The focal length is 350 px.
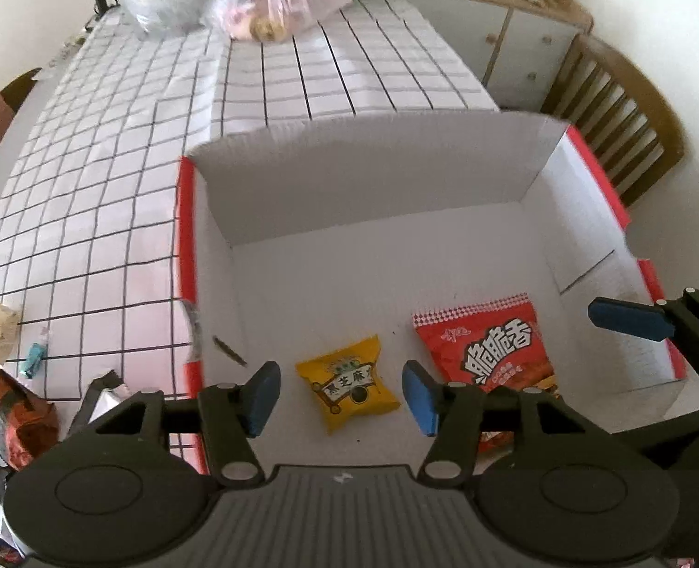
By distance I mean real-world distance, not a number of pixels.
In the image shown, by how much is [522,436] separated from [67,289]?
0.351m

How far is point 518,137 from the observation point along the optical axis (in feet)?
0.721

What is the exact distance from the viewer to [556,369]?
241mm

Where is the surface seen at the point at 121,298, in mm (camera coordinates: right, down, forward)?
(-191, 12, 245)

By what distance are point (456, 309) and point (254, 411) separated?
0.190 meters

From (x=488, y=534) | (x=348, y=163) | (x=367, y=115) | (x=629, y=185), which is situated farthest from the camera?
(x=629, y=185)

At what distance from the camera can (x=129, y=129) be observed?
32.4cm

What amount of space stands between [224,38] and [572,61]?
88.5 cm

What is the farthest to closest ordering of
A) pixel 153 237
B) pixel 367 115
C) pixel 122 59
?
pixel 122 59
pixel 153 237
pixel 367 115

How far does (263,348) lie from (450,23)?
77.9cm

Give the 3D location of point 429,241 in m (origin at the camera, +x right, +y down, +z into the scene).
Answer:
(0.066, -0.035, 0.279)

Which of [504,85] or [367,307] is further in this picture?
[504,85]

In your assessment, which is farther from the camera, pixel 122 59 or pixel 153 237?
pixel 122 59

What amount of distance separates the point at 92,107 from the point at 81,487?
532 millimetres

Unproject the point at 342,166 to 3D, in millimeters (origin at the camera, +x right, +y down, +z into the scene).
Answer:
(-4, -77, 218)

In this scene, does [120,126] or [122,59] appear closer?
[120,126]

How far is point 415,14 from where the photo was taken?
46.6cm

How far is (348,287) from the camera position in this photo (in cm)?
26.0

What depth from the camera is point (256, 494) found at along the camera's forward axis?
5.2cm

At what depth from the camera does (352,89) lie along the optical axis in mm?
358

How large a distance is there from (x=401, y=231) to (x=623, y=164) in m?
0.793

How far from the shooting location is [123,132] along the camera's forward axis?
0.322 meters

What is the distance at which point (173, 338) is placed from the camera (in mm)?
236
